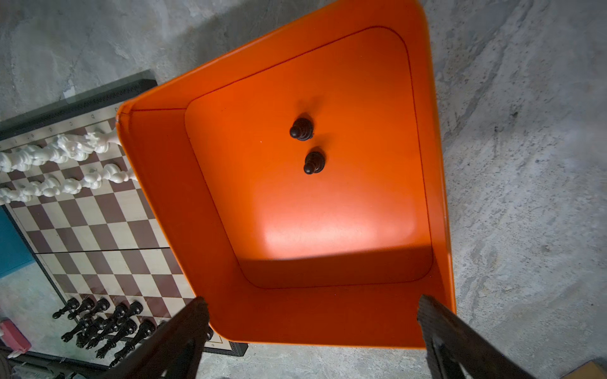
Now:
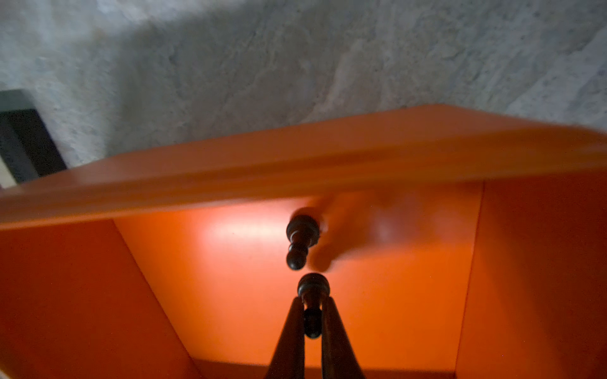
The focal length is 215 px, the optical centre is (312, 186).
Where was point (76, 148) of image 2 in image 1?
hidden
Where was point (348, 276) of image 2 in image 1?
[337, 162]
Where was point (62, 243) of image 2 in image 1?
[169, 145]
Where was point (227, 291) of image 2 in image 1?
[259, 190]
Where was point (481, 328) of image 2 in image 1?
[428, 178]
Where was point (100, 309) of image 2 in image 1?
[186, 191]
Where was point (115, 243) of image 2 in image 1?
[192, 158]
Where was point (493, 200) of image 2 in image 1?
[414, 79]
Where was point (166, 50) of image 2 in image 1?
[222, 29]
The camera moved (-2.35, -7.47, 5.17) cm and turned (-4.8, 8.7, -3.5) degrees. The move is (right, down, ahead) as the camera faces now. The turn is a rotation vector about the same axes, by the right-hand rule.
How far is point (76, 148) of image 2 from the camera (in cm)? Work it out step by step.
Match in image 1: hidden, so can't triangulate
Estimated depth: about 10.6 cm
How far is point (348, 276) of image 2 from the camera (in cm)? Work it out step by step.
Match in image 1: (337, 162)
Lens distortion: small, but non-square pixels can throw off triangulation
Estimated depth: about 11.3 cm
